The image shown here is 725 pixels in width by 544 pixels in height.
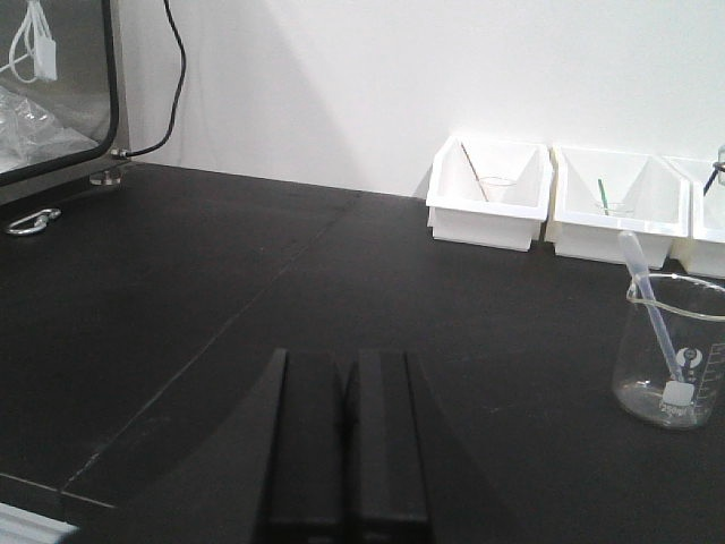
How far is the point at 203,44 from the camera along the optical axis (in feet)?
3.166

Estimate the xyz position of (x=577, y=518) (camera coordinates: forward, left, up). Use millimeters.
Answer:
(334, -134, -161)

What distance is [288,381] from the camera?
0.103 metres

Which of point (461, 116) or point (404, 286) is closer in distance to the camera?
point (404, 286)

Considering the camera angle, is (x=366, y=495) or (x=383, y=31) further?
(x=383, y=31)

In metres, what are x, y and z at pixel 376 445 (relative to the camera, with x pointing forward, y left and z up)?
(0.083, -0.004, -0.030)

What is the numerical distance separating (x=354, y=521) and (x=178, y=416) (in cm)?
36.6

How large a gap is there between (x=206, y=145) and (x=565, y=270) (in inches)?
25.94

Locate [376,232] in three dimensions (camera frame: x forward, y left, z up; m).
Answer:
(0.798, -0.036, 0.020)

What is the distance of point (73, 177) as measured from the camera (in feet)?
2.839

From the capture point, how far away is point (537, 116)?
2.920 feet

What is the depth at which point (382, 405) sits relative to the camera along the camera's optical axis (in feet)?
0.306

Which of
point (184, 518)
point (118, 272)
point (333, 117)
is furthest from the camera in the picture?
point (333, 117)

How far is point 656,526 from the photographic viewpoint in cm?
33.0

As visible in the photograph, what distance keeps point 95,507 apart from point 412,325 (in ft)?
1.025

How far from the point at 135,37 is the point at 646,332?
0.932 m

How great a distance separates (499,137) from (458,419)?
1.998ft

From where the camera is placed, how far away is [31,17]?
75.0 centimetres

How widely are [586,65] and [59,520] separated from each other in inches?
33.77

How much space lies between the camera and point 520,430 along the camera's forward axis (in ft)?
1.337

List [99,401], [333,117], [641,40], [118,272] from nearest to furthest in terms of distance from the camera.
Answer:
[99,401] < [118,272] < [641,40] < [333,117]

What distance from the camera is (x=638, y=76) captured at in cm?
84.0

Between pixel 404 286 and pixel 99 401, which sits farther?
pixel 404 286
